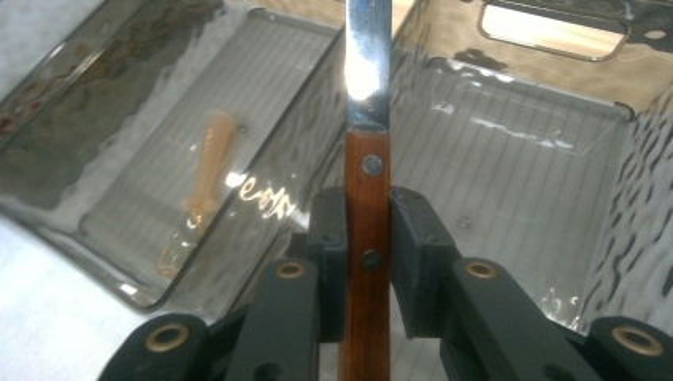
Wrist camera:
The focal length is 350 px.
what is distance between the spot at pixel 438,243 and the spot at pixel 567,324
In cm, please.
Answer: ~17.5 centimetres
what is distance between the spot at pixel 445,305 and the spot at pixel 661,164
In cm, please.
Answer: ~18.4 centimetres
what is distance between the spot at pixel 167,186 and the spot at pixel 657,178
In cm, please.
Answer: ~30.9 centimetres
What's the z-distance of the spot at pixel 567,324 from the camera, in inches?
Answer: Approximately 7.5 inches.
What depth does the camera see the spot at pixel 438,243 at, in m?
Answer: Its depth is about 0.069 metres.
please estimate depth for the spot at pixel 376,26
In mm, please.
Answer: 90 millimetres.
